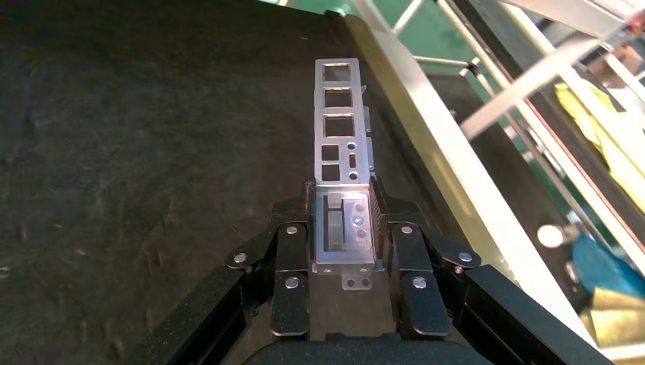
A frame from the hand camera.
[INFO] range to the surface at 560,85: 80.1 cm
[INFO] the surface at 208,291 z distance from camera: 9.3 cm
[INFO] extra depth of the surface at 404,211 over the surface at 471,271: 3.6 cm
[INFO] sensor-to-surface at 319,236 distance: 15.7 cm
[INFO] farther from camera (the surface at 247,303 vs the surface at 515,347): The surface at 247,303
